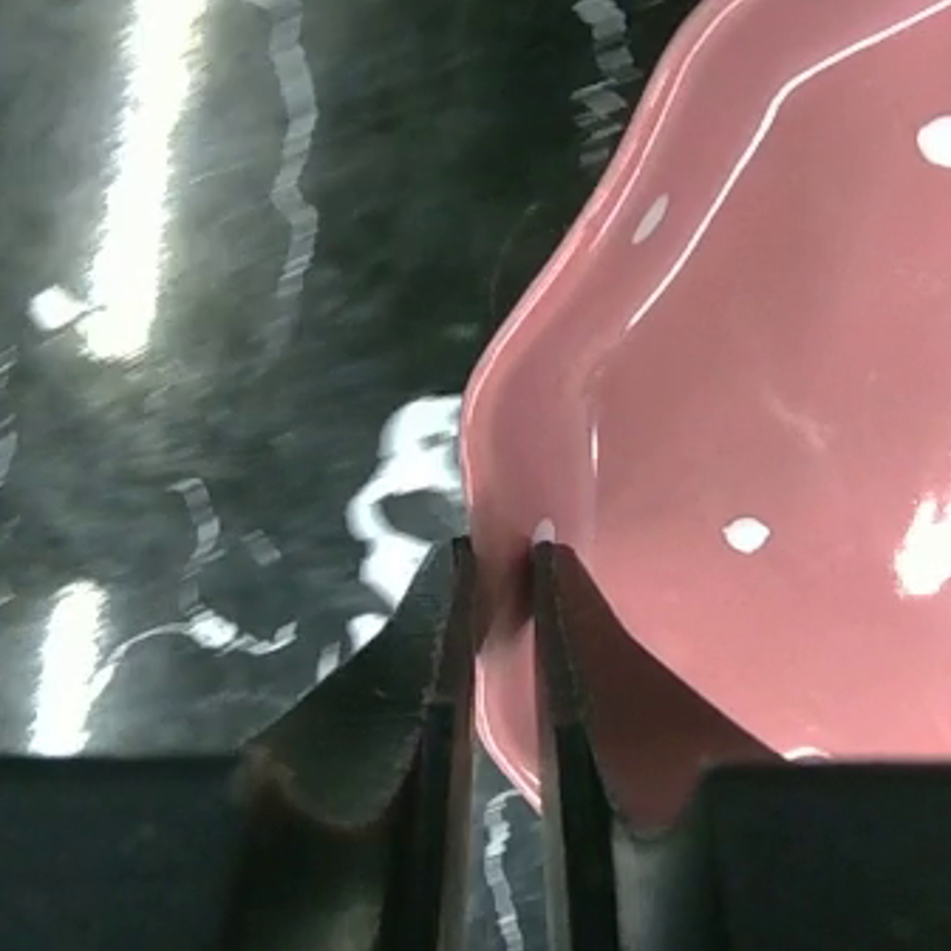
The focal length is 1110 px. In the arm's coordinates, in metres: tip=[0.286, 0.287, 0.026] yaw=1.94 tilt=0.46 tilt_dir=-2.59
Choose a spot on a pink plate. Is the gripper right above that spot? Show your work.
Pink plate: pixel (949, 386)
Going straight down, the gripper lands at: (506, 560)
Offset right in the picture ≈ 0.060 m
Offset up in the picture ≈ 0.021 m
Picture right, in the arm's axes = (cos(yaw), sin(yaw)) = (cos(1.94), sin(1.94)) = (-0.361, 0.933)
Picture up, in the arm's axes = (-sin(yaw), cos(yaw)) = (-0.933, -0.361)
Move = offset right × picture right + offset up × picture up = 0.060 × (-0.361, 0.933) + 0.021 × (-0.933, -0.361) = (-0.041, 0.048) m
New position = tip + move = (0.286, 0.287) + (-0.041, 0.048) = (0.245, 0.335) m
Distance to move = √((-0.041)² + 0.048²) = 0.063 m
Lined up (within 0.02 m)? 0.063 ≥ 0.02, so no
